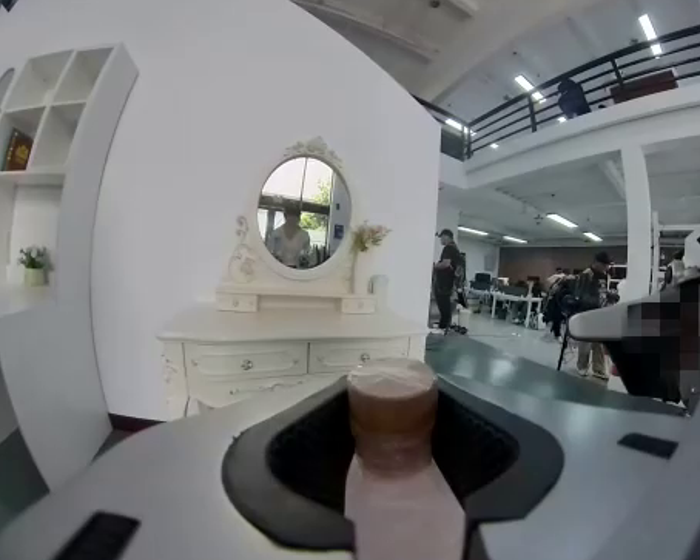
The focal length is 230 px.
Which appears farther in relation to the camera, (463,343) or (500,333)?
(500,333)

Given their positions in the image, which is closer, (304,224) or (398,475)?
(398,475)

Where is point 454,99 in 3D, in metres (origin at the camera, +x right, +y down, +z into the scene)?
(2.237, -4.157, 4.071)

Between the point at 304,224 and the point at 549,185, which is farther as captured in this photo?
the point at 549,185

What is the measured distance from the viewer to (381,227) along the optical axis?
1072 mm

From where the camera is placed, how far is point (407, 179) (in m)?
1.294

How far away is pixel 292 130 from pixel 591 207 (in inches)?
215.26

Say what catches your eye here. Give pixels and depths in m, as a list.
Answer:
- brown cap [393,411]: 0.076 m

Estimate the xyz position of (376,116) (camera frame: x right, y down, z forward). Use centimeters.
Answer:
(12.9, -96.7, 118.5)

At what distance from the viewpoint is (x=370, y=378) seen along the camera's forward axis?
3.49 inches

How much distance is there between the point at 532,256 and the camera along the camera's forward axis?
476.3cm

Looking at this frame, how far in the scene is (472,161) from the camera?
2.983 m

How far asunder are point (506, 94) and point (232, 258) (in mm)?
6472

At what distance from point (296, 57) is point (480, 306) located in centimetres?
632.6

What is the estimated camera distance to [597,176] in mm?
2076

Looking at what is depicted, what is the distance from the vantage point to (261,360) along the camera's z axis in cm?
73.3

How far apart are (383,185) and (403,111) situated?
1.859 ft

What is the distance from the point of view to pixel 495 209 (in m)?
3.999
